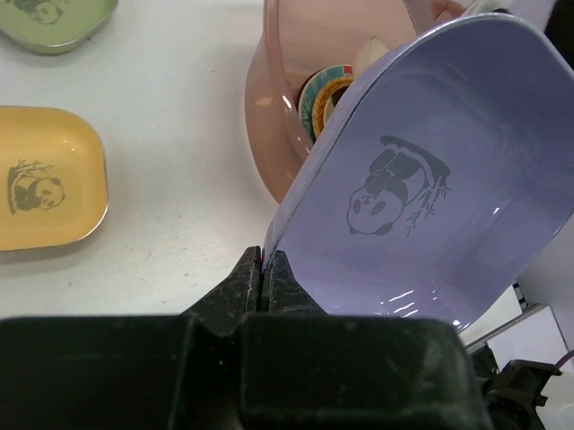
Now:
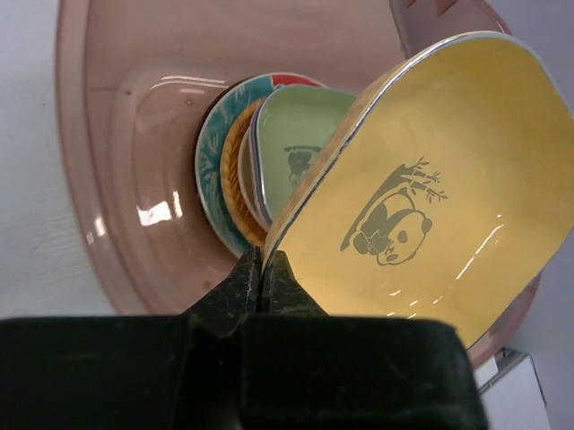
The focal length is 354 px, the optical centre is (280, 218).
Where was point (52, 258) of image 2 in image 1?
[208, 165]
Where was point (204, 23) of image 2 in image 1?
[295, 36]
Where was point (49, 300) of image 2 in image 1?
[206, 190]
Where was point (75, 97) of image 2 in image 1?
[274, 36]
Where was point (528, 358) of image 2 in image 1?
[548, 308]
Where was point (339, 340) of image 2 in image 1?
on the gripper
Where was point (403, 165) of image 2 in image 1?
hidden
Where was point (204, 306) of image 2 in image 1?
on the gripper
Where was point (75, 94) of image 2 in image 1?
[274, 35]
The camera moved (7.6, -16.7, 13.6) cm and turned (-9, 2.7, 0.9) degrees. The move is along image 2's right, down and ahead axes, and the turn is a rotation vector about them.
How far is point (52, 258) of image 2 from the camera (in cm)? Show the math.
Match in image 1: (208, 165)
Lens distortion: small
With the camera's turn undone = (208, 165) rotated by (9, -2.7, -0.9) degrees = (186, 107)
Parallax in y = 107 - 258 = -151 px
Pixels from centre = 107 - 218 = -111 px
Depth = (focal length * move down - pixels from centre * move ahead) / parallax = (354 * (-16.7) - (-111) * 13.6) / (-151) = (-5911.8 - (-1509.6)) / (-151) = -4402.2 / (-151) = 29.2 cm
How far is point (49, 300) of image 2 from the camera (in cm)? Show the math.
Match in image 1: (206, 190)
Lens distortion: small
With the camera's turn undone = (206, 190) rotated by (9, -2.7, -0.9) degrees = (185, 134)
Parallax in y = 134 - 300 = -166 px
Pixels from centre = 134 - 218 = -84 px
Depth = (focal length * move down - pixels from centre * move ahead) / parallax = (354 * (-16.7) - (-84) * 13.6) / (-166) = (-5911.8 - (-1142.4)) / (-166) = -4769.4 / (-166) = 28.7 cm
